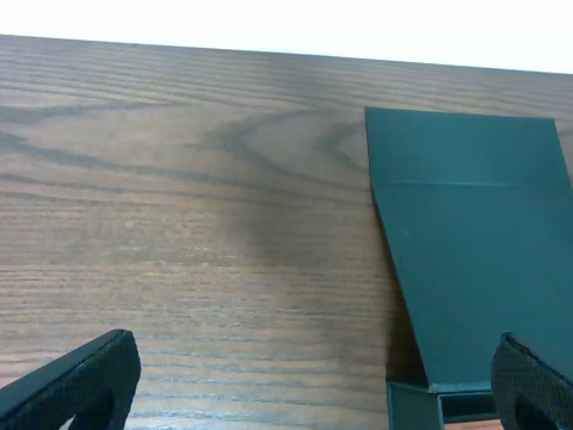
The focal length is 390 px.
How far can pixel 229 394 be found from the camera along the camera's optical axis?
0.28m

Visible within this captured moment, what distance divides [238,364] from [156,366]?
5.7 centimetres

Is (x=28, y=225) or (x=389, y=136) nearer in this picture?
(x=28, y=225)

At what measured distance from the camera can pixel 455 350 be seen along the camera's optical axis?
229mm

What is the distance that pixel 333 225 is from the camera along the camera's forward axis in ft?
1.07

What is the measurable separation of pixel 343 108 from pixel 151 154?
0.585 feet

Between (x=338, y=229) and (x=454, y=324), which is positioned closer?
(x=454, y=324)

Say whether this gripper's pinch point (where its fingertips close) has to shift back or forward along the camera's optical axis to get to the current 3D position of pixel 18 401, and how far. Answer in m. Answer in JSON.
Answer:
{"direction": "back", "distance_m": 0.032}

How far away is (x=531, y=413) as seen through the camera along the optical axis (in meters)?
0.08

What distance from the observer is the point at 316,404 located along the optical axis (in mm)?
281

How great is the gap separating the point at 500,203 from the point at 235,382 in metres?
0.27

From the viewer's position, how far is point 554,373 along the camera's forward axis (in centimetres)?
6.8

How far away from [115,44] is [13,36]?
8.7 cm

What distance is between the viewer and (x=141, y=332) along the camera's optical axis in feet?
0.95

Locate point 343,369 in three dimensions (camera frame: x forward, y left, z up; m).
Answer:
(0.290, -0.043, -0.117)

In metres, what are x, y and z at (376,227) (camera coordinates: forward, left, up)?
(0.329, -0.078, -0.011)

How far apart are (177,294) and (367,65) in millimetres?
281

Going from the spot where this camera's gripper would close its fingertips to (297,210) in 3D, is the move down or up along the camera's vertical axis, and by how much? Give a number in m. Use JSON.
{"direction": "up", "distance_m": 0.037}

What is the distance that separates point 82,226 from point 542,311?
34.4 cm

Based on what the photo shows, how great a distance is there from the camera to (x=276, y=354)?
0.29 meters

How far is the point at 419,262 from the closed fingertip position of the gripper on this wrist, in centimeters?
20.5

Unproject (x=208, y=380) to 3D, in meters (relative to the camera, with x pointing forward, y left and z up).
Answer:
(0.282, 0.056, -0.119)

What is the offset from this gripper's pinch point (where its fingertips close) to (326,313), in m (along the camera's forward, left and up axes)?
(0.208, -0.026, -0.043)

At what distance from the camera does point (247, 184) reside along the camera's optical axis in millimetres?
334

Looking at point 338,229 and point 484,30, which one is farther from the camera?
point 484,30

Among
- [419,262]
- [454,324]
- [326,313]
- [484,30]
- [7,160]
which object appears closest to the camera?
[454,324]

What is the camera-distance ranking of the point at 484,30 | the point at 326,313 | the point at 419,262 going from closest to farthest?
the point at 419,262
the point at 326,313
the point at 484,30
